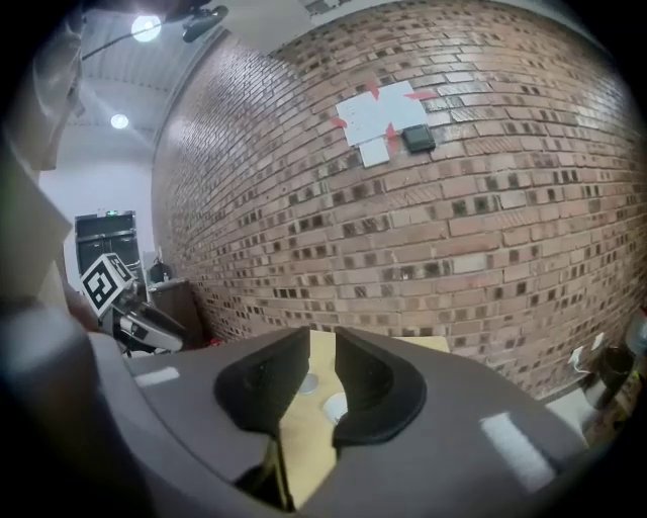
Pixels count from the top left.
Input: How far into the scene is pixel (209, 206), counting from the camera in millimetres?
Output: ~992 millimetres.
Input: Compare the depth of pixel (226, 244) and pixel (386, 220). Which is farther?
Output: Pixel (226, 244).
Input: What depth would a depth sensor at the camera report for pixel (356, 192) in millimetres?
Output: ~511 millimetres.
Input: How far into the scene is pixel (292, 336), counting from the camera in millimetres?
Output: ~92 millimetres.
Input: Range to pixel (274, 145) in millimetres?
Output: ~635 millimetres.
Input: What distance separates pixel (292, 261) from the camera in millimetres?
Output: ~689 millimetres.
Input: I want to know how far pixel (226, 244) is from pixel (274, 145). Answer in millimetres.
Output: ~692 millimetres.
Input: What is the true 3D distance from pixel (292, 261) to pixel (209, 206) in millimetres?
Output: ~884 millimetres.
